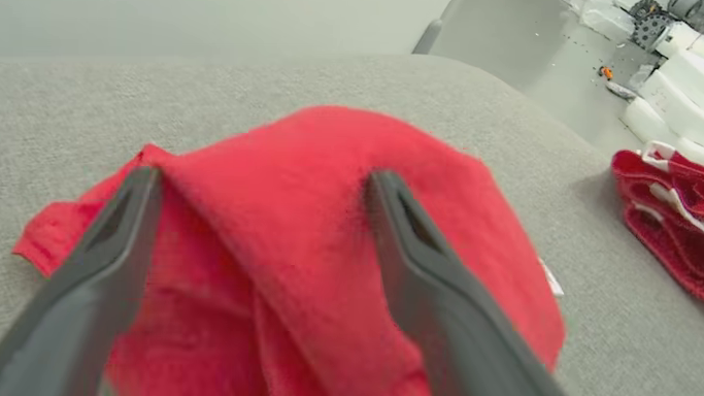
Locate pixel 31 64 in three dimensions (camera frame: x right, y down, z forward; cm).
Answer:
(-17.6, -7.4, 24.7)

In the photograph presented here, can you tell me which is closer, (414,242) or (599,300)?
(414,242)

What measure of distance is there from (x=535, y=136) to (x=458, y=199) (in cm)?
35.8

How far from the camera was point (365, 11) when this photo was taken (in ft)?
2.96

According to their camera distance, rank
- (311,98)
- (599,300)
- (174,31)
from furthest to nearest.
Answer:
1. (174,31)
2. (311,98)
3. (599,300)

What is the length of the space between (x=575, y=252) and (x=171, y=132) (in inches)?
10.04

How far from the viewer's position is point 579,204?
40.5cm

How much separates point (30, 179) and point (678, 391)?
1.083 ft

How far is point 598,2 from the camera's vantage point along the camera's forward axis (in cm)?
342.7

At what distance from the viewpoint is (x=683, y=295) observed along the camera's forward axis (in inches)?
14.94

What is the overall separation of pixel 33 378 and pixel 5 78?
0.23 m

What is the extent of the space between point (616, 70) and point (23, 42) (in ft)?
9.27

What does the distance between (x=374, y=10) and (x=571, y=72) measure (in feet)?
5.99

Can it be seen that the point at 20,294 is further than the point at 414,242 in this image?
Yes

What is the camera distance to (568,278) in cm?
31.7

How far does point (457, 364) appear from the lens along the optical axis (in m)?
0.07

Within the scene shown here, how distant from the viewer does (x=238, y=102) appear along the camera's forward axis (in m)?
0.30

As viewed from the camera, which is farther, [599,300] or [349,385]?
[599,300]

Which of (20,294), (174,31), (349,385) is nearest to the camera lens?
(349,385)

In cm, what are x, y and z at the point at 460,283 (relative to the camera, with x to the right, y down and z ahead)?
(1.6, 1.2, 8.1)

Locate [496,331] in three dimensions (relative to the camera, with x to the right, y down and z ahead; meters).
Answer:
(0.019, 0.018, 0.074)

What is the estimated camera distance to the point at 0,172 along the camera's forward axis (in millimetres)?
179

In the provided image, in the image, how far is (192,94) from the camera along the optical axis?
0.936 feet
